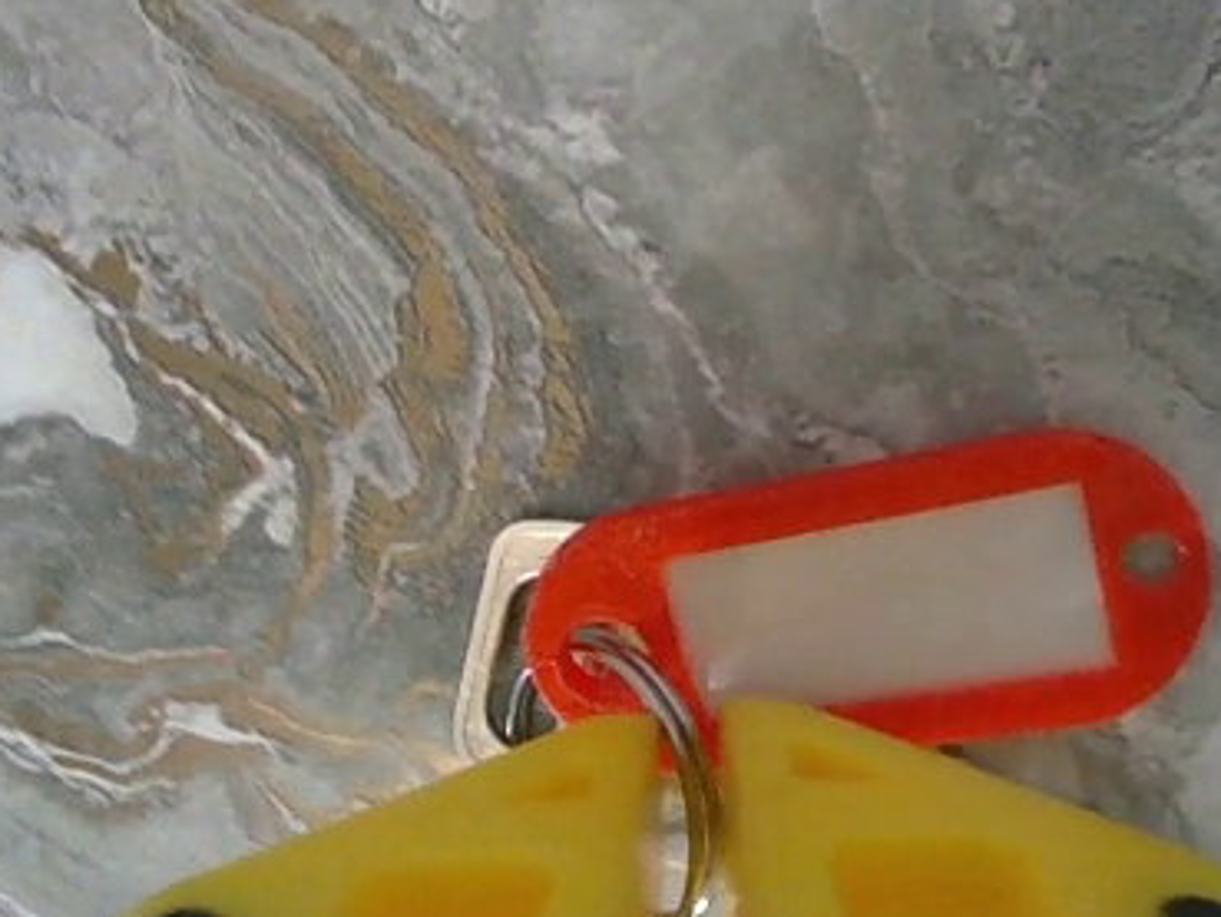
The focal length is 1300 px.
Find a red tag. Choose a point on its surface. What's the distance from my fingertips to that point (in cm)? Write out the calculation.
Where the fingertips would meet: at (690, 769), depth ≈ 9.3 cm
Red tag: at (1007, 584), depth ≈ 8.8 cm
Forward = object depth − fingertip depth = 8.8 − 9.3 = -0.5 cm
Right of the fingertips ≈ 2.1 cm
Down from the fingertips ≈ -1.5 cm
Total distance = √(forward² + right² + down²) = √((-0.5)² + 2.1² + (-1.5)²) = 2.6 cm
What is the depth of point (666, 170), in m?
0.097
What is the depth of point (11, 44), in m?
0.114
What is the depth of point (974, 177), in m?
0.090
